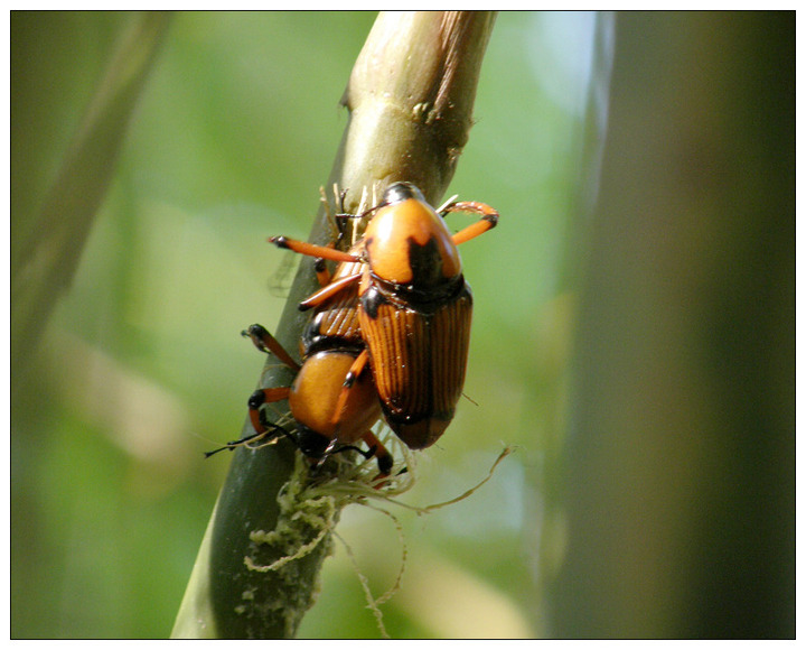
The beetle at (x=326, y=377) appears at a camera distance of twelve centimetres.
The green plant stalk at (x=369, y=155) sits ten centimetres from the camera.
Measured point to point, the beetle at (x=326, y=377) and the green plant stalk at (x=369, y=155) are three centimetres apart.
The point at (x=424, y=309) appears at a camera distance of thirteen centimetres.
In camera coordinates, the point at (x=653, y=64) has a depth of thirteen centimetres.
